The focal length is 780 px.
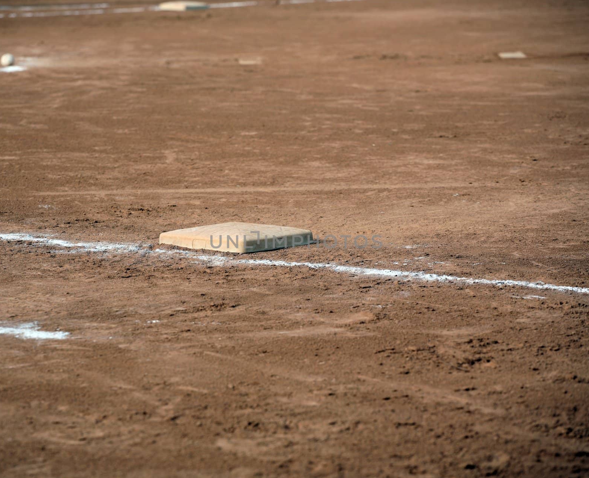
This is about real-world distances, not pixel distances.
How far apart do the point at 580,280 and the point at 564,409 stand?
1.74m

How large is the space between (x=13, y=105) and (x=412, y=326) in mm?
8604

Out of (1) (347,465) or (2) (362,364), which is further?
(2) (362,364)

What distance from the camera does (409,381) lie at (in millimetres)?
3505

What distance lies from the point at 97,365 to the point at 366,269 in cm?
200

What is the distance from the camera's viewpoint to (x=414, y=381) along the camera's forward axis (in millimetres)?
3511

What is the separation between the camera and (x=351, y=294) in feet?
15.1

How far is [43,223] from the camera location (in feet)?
20.2

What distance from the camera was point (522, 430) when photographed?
309cm

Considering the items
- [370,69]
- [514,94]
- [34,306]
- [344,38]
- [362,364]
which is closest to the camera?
[362,364]

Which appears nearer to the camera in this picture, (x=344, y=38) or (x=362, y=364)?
(x=362, y=364)

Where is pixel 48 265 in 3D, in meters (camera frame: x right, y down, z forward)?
(-1.63, 0.18, 5.15)

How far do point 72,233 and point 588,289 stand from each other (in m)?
3.68

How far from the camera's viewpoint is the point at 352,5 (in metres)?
23.6

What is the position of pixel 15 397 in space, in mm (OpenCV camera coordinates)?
(-1207, 686, 3357)

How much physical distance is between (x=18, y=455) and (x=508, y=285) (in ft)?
9.78

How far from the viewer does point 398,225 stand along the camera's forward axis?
6.06 metres

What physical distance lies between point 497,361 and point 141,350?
1722 millimetres

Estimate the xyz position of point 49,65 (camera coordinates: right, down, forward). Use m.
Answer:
(-4.56, -3.23, 14.44)

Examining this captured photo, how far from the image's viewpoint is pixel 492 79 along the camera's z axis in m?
12.8

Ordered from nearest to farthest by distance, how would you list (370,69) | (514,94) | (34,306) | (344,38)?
(34,306)
(514,94)
(370,69)
(344,38)

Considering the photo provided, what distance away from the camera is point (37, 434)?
308 cm

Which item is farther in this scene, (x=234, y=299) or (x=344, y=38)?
(x=344, y=38)
